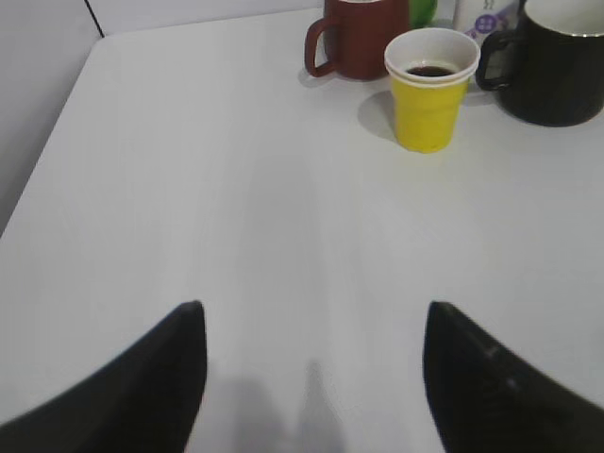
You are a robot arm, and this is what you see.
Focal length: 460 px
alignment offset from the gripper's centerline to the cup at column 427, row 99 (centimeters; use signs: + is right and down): [9.2, -2.4]
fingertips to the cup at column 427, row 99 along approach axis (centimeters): 26.5
